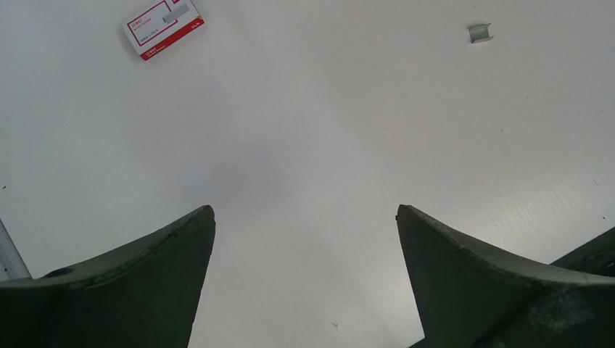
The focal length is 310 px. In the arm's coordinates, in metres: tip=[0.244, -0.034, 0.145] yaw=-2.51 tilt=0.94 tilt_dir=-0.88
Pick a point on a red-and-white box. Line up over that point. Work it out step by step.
Red-and-white box: at (170, 18)
Where the gripper would land: (320, 203)
Gap right in the picture ≈ -0.137 m
Gap up in the picture ≈ 0.172 m
Picture right, in the arm's axes = (cos(yaw), sin(yaw)) = (cos(-2.51), sin(-2.51)) = (-0.807, -0.590)
Picture up, in the arm's axes = (-sin(yaw), cos(yaw)) = (0.590, -0.807)
Move = gap right × picture right + gap up × picture up = -0.137 × (-0.807, -0.590) + 0.172 × (0.590, -0.807) = (0.212, -0.058) m
Target = tip + move = (0.244, -0.034) + (0.212, -0.058) = (0.456, -0.092) m
Distance to move = √(0.212² + (-0.058)²) = 0.220 m
Lined up before moving (within 0.02 m)? 0.220 ≥ 0.02, so no
